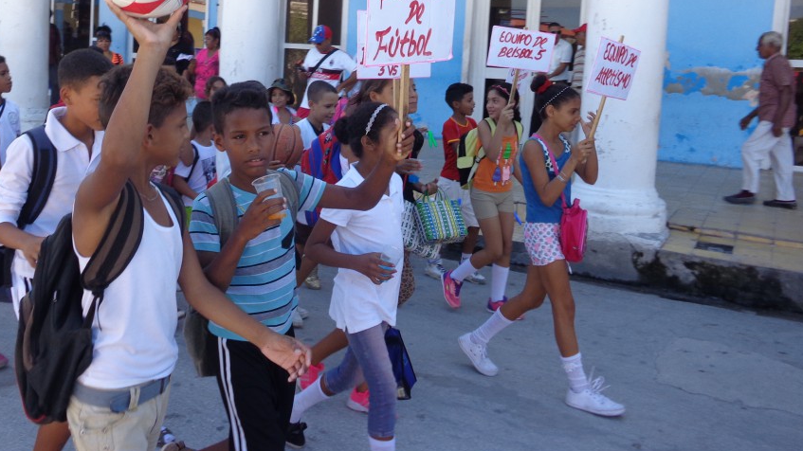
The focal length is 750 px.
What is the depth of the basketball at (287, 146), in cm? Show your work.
Endpoints: (287, 124), (287, 167)
Physical span ≈ 23.2 cm
Apparent span = 167 - 124 = 43 px
Distance from the camera = focal length × physical span / apparent span = 750 × 23.2 / 43 = 404.7 cm
